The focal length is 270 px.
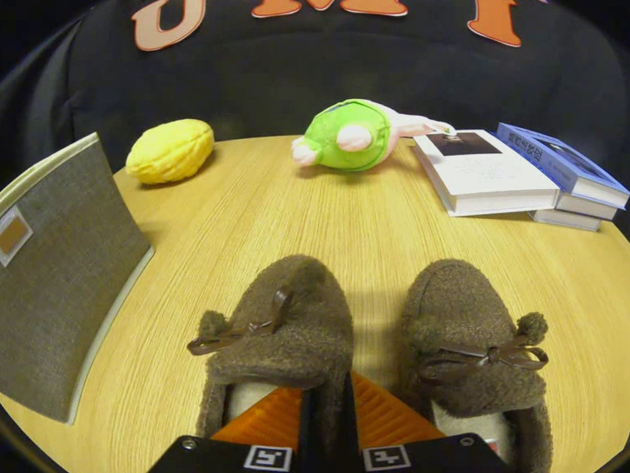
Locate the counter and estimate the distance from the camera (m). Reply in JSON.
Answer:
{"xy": [330, 211], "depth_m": 0.331}

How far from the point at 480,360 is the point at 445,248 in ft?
0.607

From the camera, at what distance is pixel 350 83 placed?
546mm

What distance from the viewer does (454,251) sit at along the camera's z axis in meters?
0.259

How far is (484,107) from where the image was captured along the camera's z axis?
0.514 meters

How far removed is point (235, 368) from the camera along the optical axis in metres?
0.103

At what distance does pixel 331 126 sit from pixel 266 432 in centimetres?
37.2

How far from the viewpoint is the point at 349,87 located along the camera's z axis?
55.4 cm

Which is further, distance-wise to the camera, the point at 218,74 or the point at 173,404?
the point at 218,74

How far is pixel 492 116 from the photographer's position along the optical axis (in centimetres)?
52.6

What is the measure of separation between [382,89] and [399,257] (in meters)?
0.520

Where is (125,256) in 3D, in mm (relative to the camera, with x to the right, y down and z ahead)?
(-206, 19, 244)

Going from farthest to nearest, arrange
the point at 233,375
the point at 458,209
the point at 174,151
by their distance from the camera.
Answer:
1. the point at 174,151
2. the point at 458,209
3. the point at 233,375

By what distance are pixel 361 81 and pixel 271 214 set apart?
465 millimetres

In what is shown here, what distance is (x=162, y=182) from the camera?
464 mm

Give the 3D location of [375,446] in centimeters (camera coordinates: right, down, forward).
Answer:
(2.0, 8.0, 6.3)

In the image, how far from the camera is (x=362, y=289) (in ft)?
0.756

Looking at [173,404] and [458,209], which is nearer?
[173,404]
